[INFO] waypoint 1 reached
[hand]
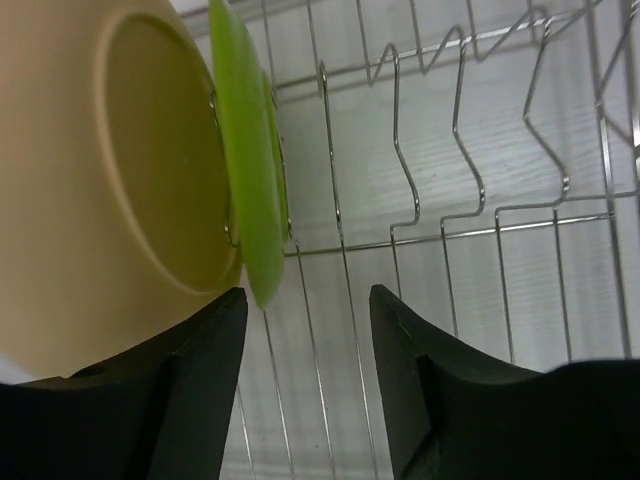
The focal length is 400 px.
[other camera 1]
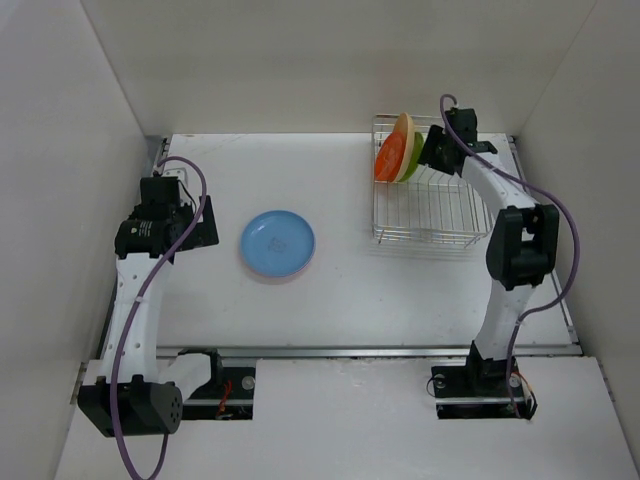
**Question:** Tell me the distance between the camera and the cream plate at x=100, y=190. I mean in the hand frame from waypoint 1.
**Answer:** Roughly 115 millimetres.

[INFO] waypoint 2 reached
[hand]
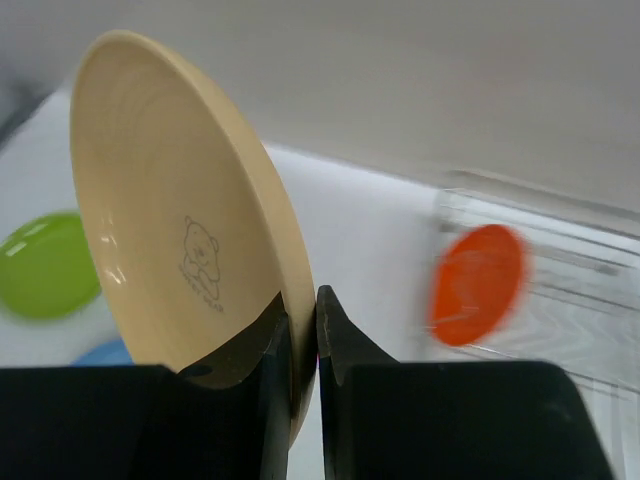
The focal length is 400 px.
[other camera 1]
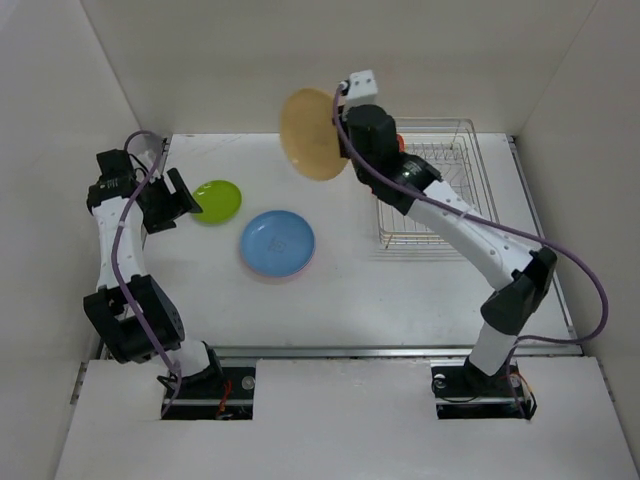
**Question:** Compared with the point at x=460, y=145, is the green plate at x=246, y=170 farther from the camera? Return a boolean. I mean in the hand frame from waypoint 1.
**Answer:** false

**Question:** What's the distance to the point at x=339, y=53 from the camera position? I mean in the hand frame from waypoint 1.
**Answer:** Its depth is about 266 millimetres.

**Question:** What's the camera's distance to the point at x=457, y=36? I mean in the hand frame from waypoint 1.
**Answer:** I'd say 247 millimetres.

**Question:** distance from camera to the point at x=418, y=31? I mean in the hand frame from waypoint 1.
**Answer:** The depth is 252 millimetres.

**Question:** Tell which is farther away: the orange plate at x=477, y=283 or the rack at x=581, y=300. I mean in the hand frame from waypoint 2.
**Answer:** The rack is farther.

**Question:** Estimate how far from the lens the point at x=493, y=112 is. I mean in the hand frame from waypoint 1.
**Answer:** Close to 245 millimetres.

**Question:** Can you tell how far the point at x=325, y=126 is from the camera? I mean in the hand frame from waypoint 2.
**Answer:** About 561 millimetres.

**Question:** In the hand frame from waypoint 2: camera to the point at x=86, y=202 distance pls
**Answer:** About 210 millimetres from the camera.

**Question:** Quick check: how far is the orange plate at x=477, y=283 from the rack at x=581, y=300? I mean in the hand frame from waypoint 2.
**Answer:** About 229 millimetres.

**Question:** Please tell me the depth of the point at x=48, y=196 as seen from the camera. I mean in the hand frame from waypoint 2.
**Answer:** Approximately 561 millimetres.

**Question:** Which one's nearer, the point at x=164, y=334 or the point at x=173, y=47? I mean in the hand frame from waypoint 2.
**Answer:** The point at x=164, y=334 sits closer.

